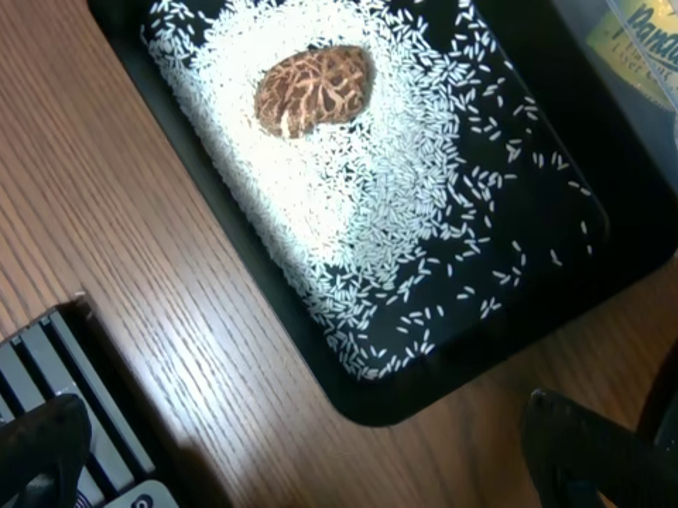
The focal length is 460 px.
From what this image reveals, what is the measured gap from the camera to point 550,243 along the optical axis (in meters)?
0.257

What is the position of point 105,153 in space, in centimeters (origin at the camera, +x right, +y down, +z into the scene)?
(-13.4, -5.8, 25.3)

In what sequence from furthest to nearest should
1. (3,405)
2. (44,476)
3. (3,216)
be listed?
(3,216) → (3,405) → (44,476)

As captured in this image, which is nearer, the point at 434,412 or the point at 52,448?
the point at 52,448

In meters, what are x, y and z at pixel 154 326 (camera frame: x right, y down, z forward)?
(-0.105, 0.041, 0.254)

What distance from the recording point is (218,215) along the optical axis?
0.236 m

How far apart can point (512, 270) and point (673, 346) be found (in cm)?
9.7

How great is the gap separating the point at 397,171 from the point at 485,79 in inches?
2.71

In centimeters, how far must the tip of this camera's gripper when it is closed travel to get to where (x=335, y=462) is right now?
18.2

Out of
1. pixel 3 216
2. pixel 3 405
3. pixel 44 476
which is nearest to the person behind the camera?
pixel 44 476

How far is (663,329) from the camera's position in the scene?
0.260 meters

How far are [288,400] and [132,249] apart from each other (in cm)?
12.4

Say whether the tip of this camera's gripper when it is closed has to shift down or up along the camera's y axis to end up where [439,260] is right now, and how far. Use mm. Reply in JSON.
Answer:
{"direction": "up", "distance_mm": 30}

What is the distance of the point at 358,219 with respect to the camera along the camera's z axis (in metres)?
0.254

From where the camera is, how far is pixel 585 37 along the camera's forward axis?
0.246 m

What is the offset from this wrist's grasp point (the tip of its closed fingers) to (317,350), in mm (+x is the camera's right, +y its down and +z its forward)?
(-4, 19, 156)

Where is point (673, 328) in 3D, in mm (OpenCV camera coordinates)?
(181, 40, 260)

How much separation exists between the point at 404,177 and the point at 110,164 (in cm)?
16.6

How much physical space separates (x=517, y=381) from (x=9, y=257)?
0.978 ft

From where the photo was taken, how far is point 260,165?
25.1 cm

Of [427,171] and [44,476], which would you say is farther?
[427,171]

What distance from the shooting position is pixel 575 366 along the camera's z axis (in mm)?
259

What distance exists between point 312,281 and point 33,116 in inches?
7.44

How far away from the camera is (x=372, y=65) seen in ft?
0.829

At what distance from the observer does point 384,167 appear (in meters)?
0.253

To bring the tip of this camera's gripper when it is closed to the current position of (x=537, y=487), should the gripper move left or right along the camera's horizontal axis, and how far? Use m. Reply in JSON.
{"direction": "right", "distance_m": 0.047}

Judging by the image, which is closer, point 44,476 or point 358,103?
point 44,476
